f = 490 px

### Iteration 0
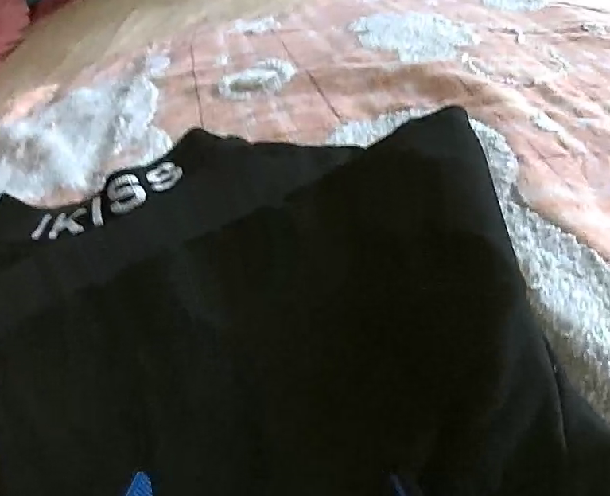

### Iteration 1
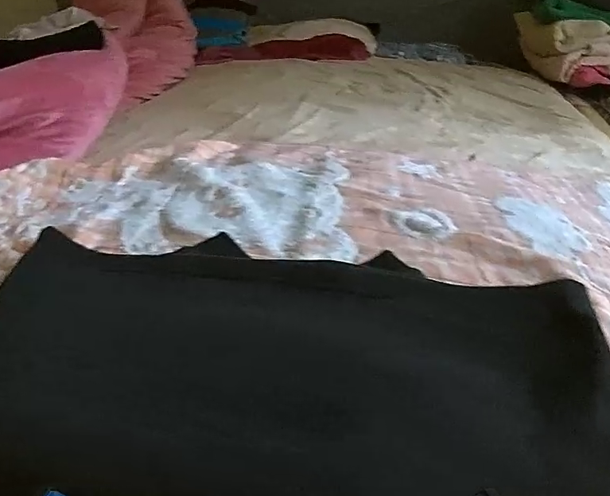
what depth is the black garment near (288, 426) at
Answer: The picture puts the black garment near (288, 426) at a depth of 221 mm.
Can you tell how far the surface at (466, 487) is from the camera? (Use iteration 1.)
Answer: Judging by eye, the surface at (466, 487) is 185 mm from the camera.
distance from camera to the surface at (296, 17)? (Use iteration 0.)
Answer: The picture puts the surface at (296, 17) at a depth of 477 mm.
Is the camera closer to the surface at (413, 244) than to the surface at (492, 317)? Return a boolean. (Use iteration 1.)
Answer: false
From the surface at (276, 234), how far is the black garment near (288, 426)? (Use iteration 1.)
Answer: A string stretched from the surface at (276, 234) to the black garment near (288, 426) would measure 239 mm.
